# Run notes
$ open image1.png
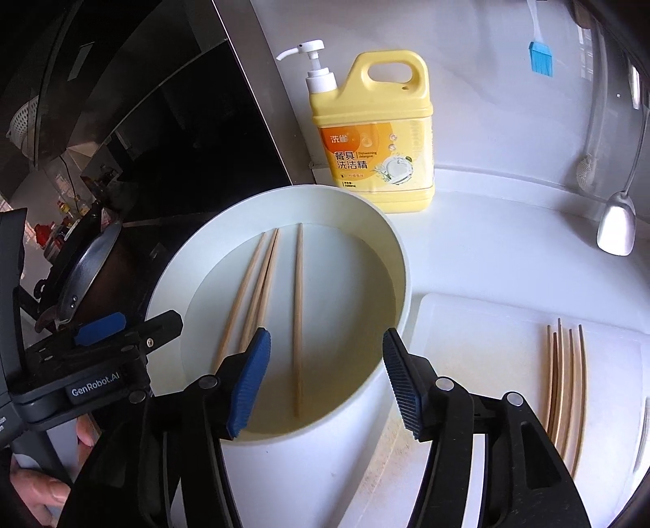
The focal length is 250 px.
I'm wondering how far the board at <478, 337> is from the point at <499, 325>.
2.7 cm.
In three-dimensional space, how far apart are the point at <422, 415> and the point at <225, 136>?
38.5 cm.
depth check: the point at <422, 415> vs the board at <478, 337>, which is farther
The board at <478, 337>.
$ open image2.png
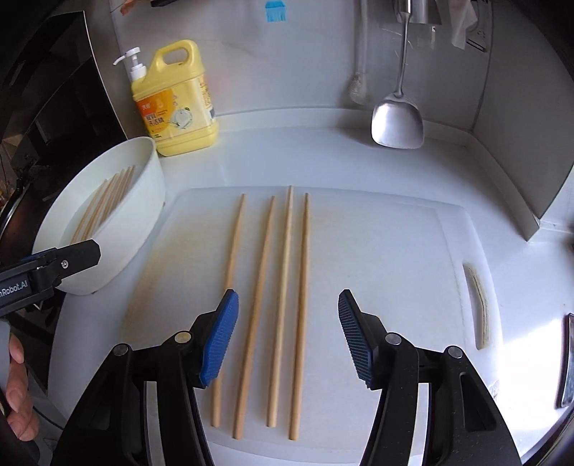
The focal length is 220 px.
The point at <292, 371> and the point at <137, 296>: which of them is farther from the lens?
The point at <137, 296>.
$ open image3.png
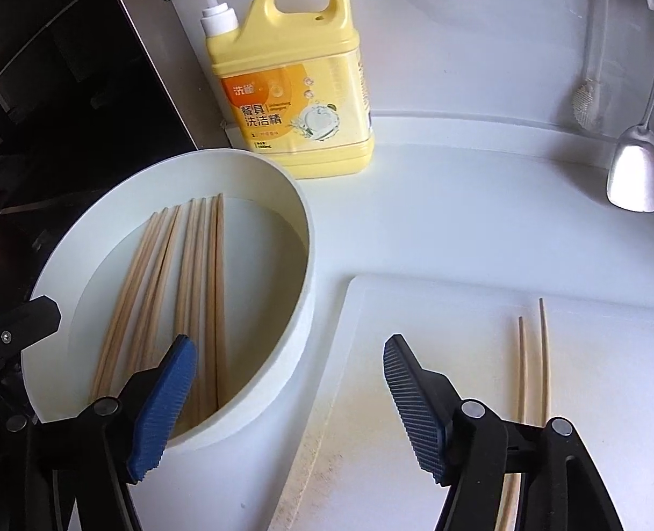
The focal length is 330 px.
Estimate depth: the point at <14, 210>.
57.3 cm.
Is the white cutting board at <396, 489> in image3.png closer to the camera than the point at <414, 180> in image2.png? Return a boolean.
True
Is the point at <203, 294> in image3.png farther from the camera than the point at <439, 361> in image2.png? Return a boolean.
True
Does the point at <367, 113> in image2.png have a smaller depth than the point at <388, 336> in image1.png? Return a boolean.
False
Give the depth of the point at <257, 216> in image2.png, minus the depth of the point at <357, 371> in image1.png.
3.6 cm.
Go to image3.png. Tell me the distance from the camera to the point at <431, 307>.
24.0 cm.
